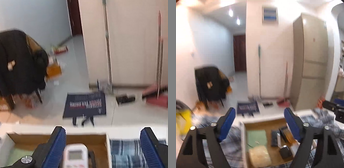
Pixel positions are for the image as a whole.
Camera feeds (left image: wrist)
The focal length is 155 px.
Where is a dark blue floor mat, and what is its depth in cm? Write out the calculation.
Location: (86, 105)
Edges: (64, 110), (106, 106)
Span in the image = √((106 - 64)² + (110 - 106)²) = 42 px
Physical span ≈ 43.9 cm
Distance from the camera = focal length × physical span / span in the image = 155 × 43.9 / 42 = 162.0 cm
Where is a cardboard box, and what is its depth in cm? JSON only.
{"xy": [107, 163], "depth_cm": 25.8}
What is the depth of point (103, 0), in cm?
126.7
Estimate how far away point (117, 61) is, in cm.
160.2
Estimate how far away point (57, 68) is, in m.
2.204
